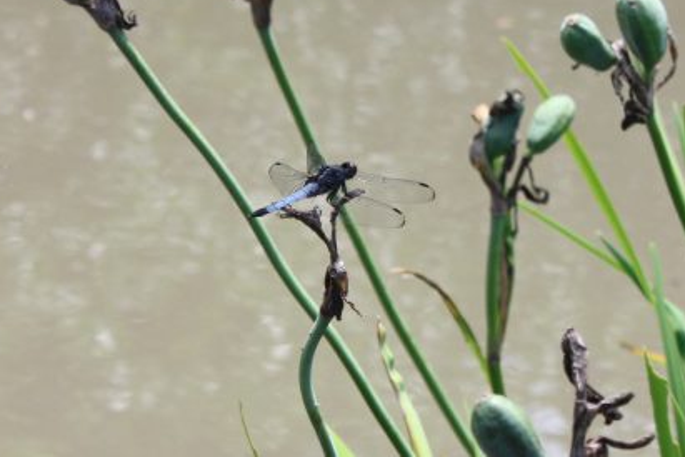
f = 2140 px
Prompt: When you look at this photo, can you tell me which of the two, the dragonfly located at x=345, y=184 or the green leaf located at x=587, y=172, is positioned farther away from the camera that took it?
Response: The green leaf, I'd say.

Prompt: Need depth of the green plant stem located at x=367, y=257 from the camera.
Response: Around 94.4 cm.

Prompt: Between the dragonfly located at x=345, y=184 and point x=650, y=35, what's the distance?
Response: approx 14.8 cm

